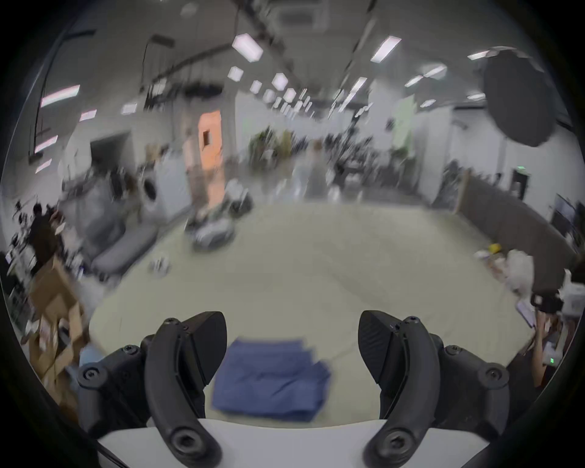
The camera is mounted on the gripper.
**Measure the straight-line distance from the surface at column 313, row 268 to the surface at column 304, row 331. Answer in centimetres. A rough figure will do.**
Roughly 24 centimetres.

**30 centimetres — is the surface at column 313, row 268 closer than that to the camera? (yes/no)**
No.

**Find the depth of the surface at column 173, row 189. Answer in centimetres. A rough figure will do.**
Roughly 205 centimetres.

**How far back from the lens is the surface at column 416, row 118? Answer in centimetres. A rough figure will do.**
Roughly 263 centimetres.

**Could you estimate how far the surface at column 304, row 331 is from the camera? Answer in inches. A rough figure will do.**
Roughly 15 inches.

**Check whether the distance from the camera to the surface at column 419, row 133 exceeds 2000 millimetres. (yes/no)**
Yes.

